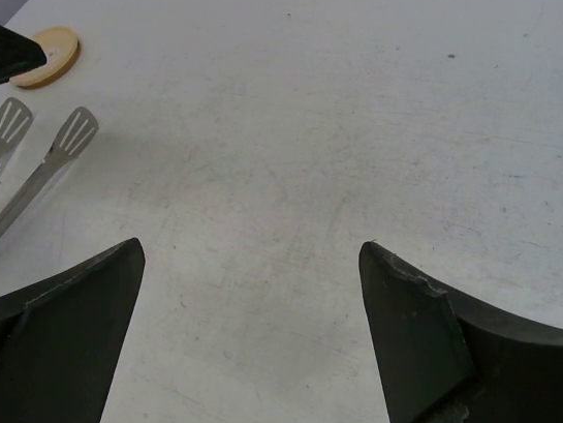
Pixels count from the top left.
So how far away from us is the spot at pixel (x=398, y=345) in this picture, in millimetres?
110 mm

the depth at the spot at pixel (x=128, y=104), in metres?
0.487 m

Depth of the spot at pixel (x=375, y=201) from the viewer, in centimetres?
35.2 cm

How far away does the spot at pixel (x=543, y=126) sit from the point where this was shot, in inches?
13.9 in

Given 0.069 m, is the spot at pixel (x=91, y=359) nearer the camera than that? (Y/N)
N

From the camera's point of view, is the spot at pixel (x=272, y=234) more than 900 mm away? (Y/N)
N

